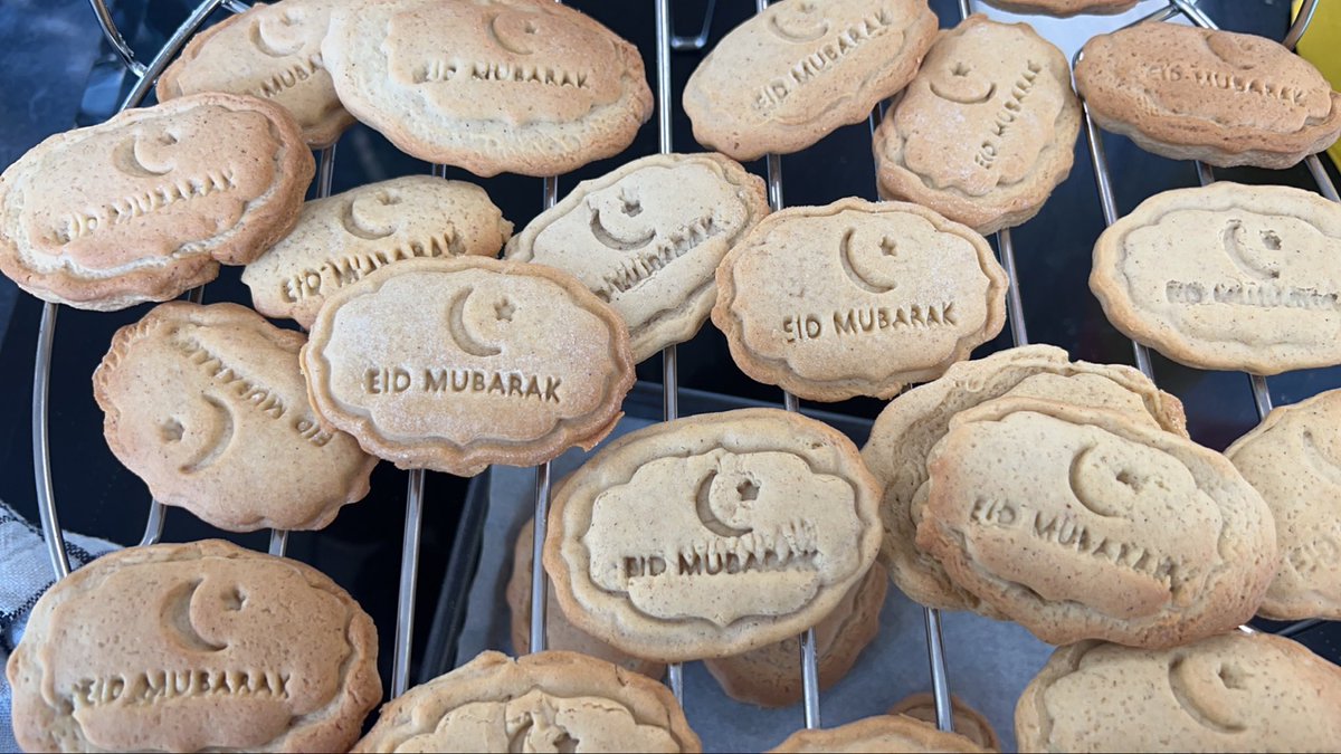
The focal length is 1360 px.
Operator: Figure out the length of the biscuit at pixel (1094, 526). Reply in plain English.
Robot: I'd say 2.8 in.
Operator: Find the distance between the stamped biscuit at pixel (195, 655) and the camera. Reply in plain English.
Robot: Looks like 10.7 in.
Operator: What distance separates the golden brown biscuit at pixel (534, 708) from the camera? Reply in plain English.
Robot: The depth is 10.5 in.
Operator: what depth is the biscuit leaning upright at pixel (468, 364) at
Reply in plain English.
Robot: 11.7 in from the camera.
Operator: How big is the biscuit leaning upright at pixel (468, 364) along its longest side? Reply in plain English.
Robot: Somewhere around 2.8 in.
